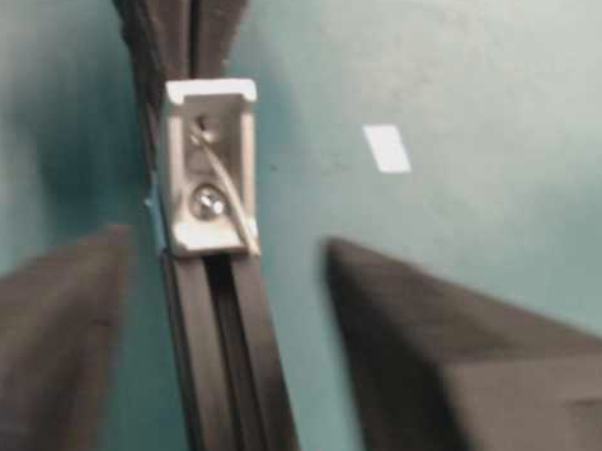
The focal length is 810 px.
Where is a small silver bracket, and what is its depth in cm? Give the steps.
Location: (207, 151)
Opposite edges: (206, 80), (209, 253)
Span in the image = √((209 − 206)² + (253 − 80)²) = 173 px
True span ≈ 3.7 cm
Depth = focal length × true span ÷ span in the image = 810 × 3.7 ÷ 173 = 17.3 cm
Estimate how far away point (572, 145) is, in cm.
26.1
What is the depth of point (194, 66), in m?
0.179
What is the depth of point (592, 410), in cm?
8.8
